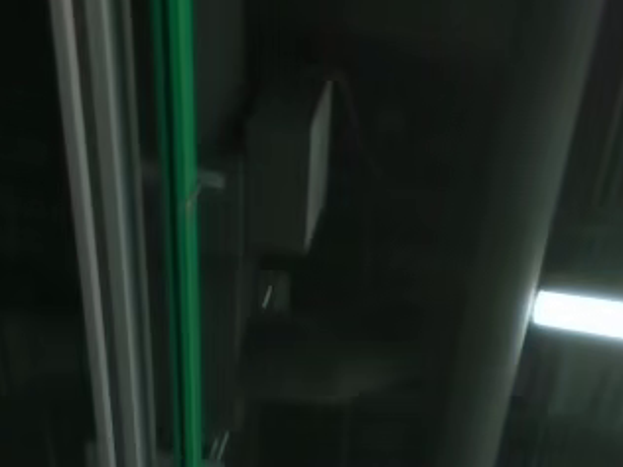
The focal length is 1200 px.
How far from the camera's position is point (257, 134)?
7.964 feet

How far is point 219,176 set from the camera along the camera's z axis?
2453 millimetres

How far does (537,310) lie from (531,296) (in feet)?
0.427

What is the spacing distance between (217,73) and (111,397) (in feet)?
2.433

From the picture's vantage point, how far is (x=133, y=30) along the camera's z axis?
82.91 inches

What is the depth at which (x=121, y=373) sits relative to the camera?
253.1 centimetres

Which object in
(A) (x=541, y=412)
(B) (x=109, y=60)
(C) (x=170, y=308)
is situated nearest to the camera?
(B) (x=109, y=60)

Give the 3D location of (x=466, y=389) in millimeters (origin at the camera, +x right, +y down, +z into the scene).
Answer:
(372, 376, 2857)

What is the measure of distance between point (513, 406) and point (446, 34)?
4.055ft

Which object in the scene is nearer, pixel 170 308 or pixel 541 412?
pixel 170 308

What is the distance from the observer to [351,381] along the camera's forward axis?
2.978 meters

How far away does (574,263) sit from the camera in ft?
8.917

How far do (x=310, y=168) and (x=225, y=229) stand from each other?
233 mm

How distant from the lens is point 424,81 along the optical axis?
2386mm

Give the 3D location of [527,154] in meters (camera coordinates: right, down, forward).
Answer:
(0.437, -0.161, 2.424)

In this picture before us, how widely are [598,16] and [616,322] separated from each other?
33.12 inches

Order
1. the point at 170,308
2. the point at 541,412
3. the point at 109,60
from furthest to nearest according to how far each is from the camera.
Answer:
1. the point at 541,412
2. the point at 170,308
3. the point at 109,60

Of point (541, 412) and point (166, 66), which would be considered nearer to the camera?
point (166, 66)

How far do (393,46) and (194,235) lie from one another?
0.544m

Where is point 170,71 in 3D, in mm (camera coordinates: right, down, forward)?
(-246, -284, 2173)

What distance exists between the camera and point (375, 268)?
273.4cm

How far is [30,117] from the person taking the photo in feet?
7.956

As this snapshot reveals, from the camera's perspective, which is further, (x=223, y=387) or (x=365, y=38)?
(x=223, y=387)
